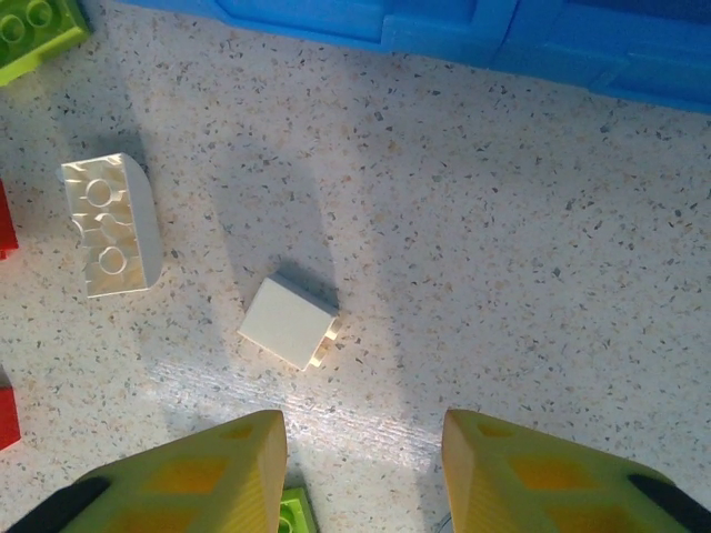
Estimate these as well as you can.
How long does the longer white lego @ <110, 225> measure from end to end?
a) 41 millimetres
b) 63 millimetres
b)
Find the depth of the small white lego @ <289, 321>.
a) 293 millimetres
b) 205 millimetres
b)
Tell me the width of the small white lego @ <289, 321> in the real world.
a) 120 millimetres
b) 82 millimetres
c) 56 millimetres
d) 38 millimetres
d)
Distance, the small white lego @ <289, 321> to the longer white lego @ <110, 225>?
a) 45 millimetres
b) 95 millimetres
b)
